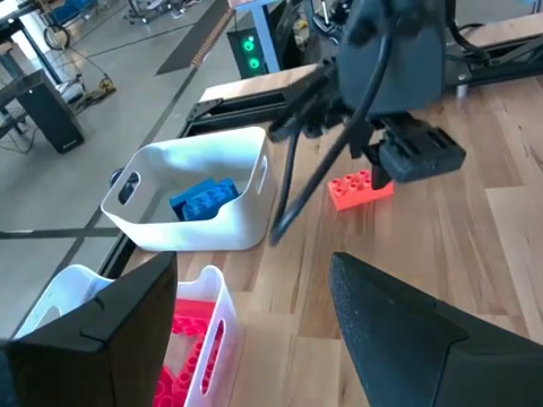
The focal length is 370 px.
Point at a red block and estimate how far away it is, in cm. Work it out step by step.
Position in the image: (353, 192)
Opposite edges: (356, 173), (365, 201)
Apparent span = sqrt((365 - 356)^2 + (201 - 173)^2) = 29 px
Physical span: about 3.3 cm
Depth = focal length * physical span / apparent span = 370 * 3.3 / 29 = 42.1 cm
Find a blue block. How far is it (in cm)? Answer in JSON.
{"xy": [207, 184], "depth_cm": 46.0}
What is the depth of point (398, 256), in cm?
34.3
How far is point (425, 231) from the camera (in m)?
0.351
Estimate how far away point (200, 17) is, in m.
4.474
